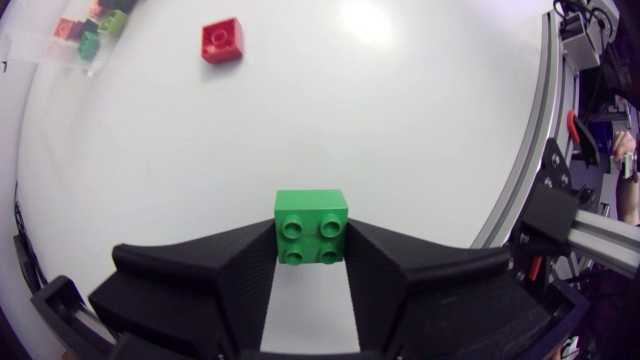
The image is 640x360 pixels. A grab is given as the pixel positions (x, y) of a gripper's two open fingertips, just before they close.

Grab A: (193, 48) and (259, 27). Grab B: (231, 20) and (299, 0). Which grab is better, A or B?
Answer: A

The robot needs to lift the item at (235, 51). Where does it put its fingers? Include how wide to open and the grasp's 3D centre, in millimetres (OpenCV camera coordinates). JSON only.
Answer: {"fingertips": [[198, 53], [254, 36]], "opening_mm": 54, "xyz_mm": [-75, -104, 169]}

